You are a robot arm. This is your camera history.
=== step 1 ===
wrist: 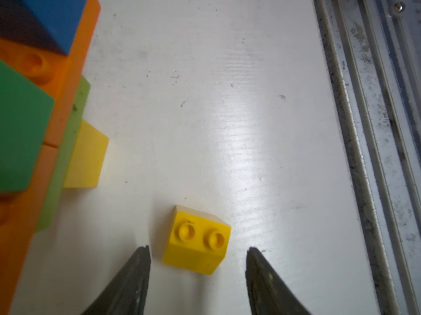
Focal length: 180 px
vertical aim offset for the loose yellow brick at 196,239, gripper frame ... 0.009 meters up
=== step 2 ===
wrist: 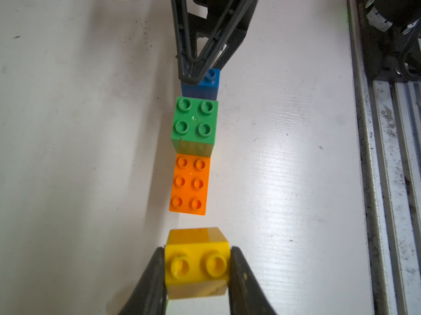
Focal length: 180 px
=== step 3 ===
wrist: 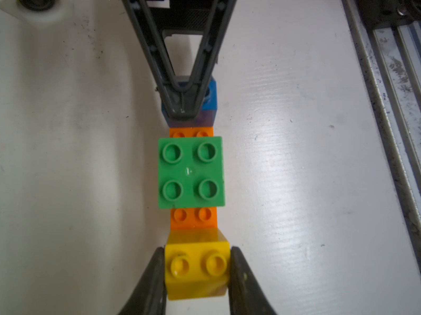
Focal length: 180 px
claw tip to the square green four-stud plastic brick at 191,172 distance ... 0.044 meters
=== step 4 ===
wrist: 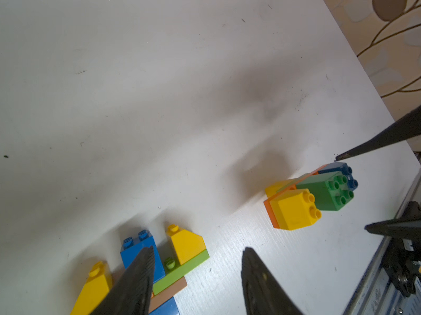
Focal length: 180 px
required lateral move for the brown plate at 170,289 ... left
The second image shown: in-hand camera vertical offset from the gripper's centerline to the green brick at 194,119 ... 0.051 meters up
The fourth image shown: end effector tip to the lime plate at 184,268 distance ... 0.100 meters
